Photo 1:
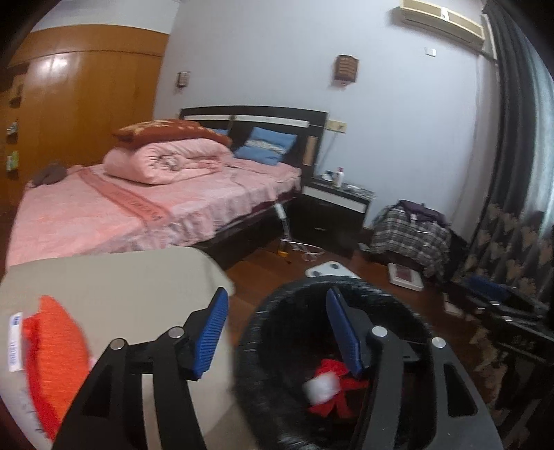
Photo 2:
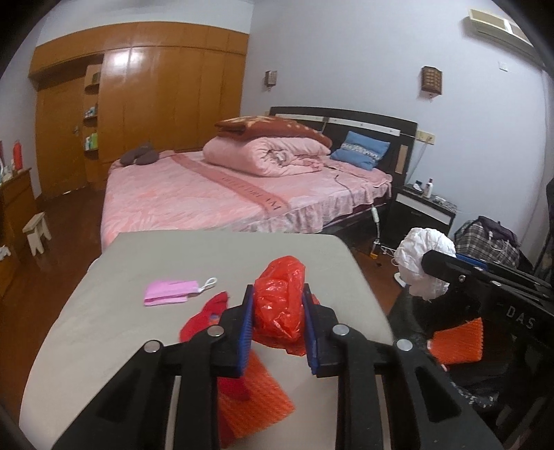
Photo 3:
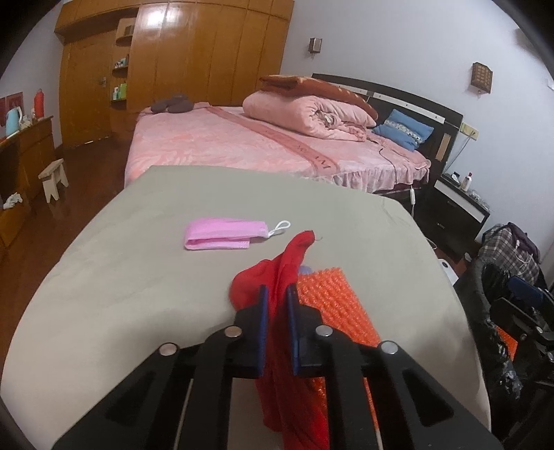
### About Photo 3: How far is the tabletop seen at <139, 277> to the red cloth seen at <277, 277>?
0.15 m

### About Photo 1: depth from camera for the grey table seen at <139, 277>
0.32 m

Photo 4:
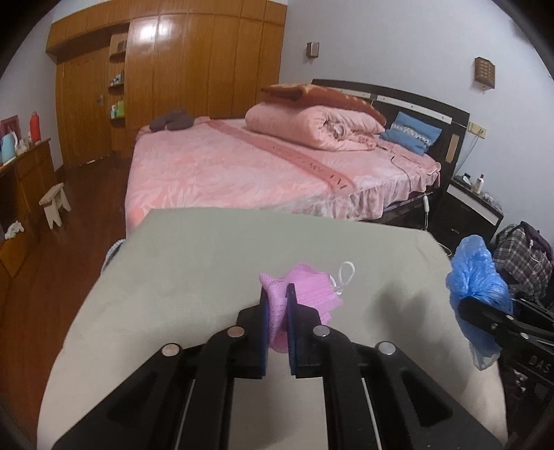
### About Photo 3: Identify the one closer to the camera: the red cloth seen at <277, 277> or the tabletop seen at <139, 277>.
The red cloth

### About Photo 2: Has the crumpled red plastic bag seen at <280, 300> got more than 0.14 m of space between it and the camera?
Nope

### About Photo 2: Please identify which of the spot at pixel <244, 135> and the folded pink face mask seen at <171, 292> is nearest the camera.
The folded pink face mask seen at <171, 292>

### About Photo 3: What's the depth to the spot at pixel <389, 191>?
1.08 m

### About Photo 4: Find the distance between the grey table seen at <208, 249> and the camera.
0.27 m

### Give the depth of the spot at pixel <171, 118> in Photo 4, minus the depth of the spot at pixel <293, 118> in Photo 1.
-0.31 m

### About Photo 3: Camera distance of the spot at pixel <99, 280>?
0.16 m

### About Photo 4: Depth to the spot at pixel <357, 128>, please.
1.04 m

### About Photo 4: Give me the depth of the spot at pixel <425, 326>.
0.19 m

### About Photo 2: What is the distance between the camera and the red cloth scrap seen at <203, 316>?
0.21 m

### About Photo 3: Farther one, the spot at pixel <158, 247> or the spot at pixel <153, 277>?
The spot at pixel <158, 247>

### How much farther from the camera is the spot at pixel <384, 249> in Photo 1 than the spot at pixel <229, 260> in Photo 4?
1.13 m

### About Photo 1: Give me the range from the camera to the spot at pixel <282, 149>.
1.62 m

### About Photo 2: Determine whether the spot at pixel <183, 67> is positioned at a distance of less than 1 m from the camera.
Nope

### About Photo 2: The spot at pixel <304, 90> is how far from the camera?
2.10 m

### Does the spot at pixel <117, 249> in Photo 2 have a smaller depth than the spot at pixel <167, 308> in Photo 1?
Nope

